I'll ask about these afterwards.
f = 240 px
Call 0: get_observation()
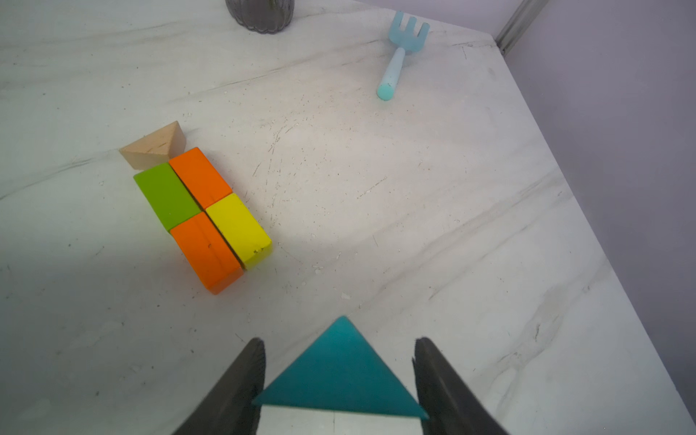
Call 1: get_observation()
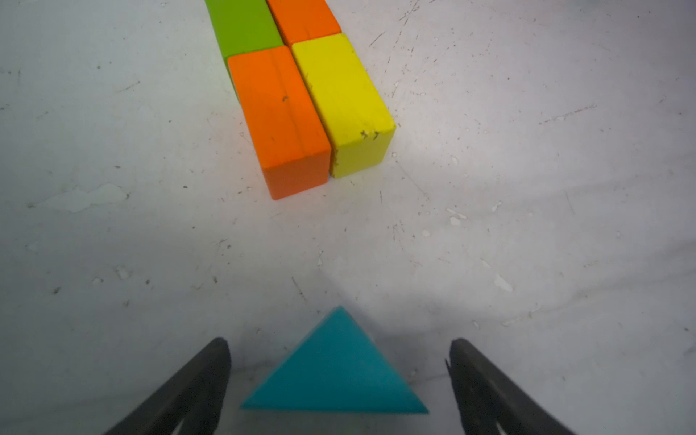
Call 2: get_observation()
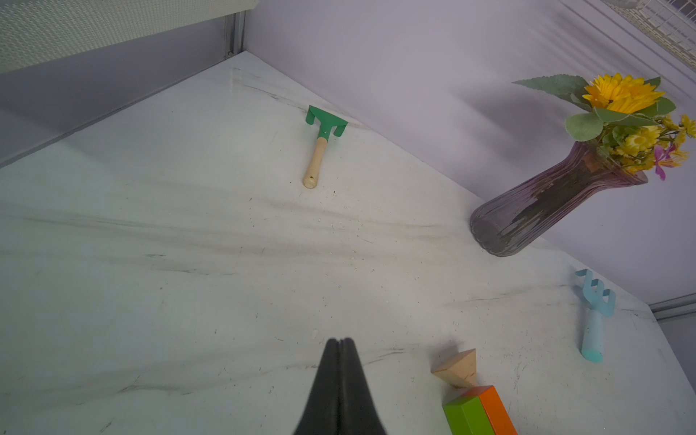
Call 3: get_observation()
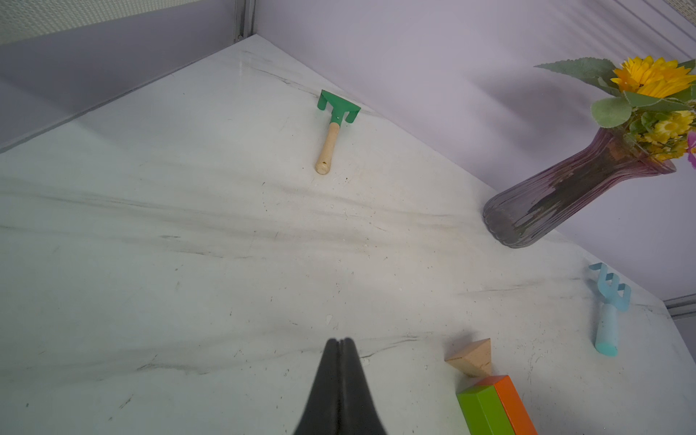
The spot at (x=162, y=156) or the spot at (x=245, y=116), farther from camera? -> spot at (x=245, y=116)
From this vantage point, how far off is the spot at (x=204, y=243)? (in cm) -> 25.5
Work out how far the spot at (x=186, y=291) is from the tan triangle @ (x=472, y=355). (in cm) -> 30.4
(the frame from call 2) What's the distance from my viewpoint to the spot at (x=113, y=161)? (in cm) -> 28.3
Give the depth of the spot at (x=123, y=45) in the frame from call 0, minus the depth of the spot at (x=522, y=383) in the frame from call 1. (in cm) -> 20.1
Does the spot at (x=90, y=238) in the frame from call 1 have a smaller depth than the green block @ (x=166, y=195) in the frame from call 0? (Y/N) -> Y.
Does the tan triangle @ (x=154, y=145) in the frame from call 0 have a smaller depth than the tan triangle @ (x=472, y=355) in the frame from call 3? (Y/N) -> Y.
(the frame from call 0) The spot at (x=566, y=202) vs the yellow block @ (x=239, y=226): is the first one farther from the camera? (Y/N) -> Y.
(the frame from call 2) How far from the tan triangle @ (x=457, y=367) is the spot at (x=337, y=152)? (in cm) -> 34.8
